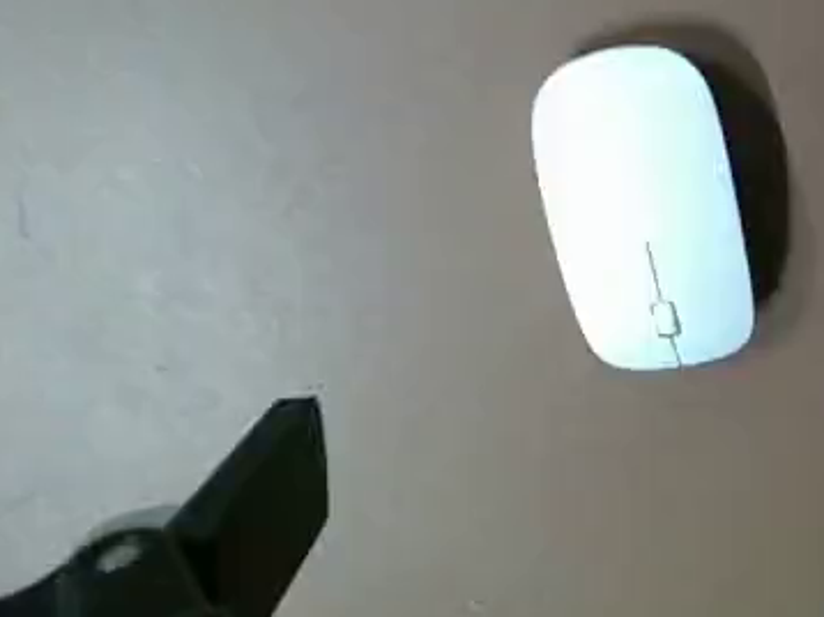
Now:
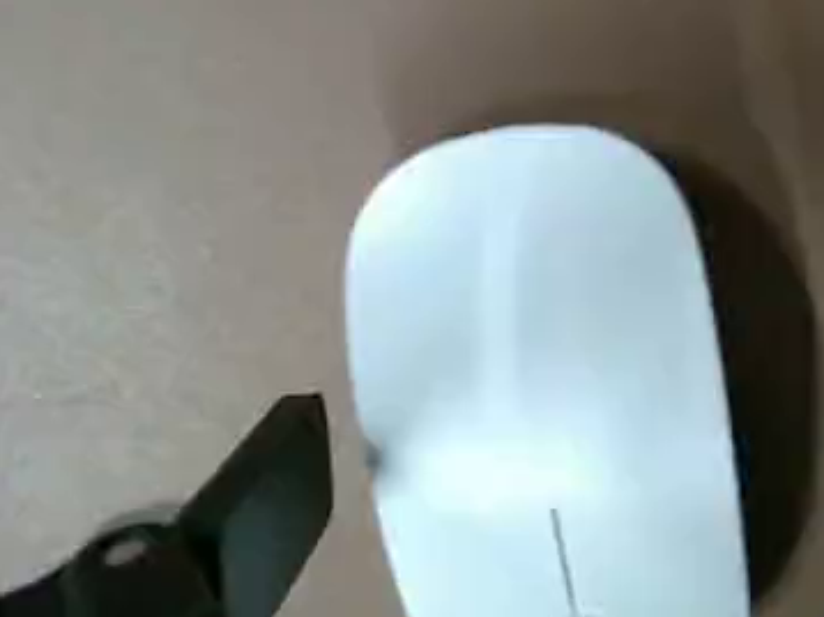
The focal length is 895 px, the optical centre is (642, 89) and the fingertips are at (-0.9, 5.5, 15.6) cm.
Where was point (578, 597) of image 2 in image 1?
[662, 290]
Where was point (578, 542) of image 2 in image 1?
[661, 258]
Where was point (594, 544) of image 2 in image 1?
[670, 263]
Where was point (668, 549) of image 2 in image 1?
[709, 278]
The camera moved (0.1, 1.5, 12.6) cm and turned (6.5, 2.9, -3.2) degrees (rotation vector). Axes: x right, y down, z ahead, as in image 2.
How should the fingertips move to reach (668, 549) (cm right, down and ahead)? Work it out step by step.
Match in image 1: (709, 278)
Lens distortion: small
Without the rotation = (709, 278) rotated by (-6.5, -2.9, 3.2) degrees = (651, 389)
Parallax in y = 389 − 549 = -160 px
Pixels from centre = 389 − 89 = 300 px
Depth = (focal length × move down − pixels from centre × move ahead) ÷ parallax = (895 × 1.5 − 300 × 12.6) ÷ (-160) = (1342.5 − 3780) ÷ (-160) = -2437.5 ÷ (-160) = 15.2 cm
Right of the camera = (x − centre x) × depth ÷ focal length = (668 − 642) × 15.2 ÷ 895 = 0.4 cm
Down from the camera = (y − centre y) × depth ÷ focal length = (549 − 89) × 15.2 ÷ 895 = 7.8 cm
Offset = (right, down, depth) − fingertips = (0.4, 7.8, 15.2) − (-0.9, 5.5, 15.6) = (1.3, 2.3, -0.4) cm
Between the fingers? no
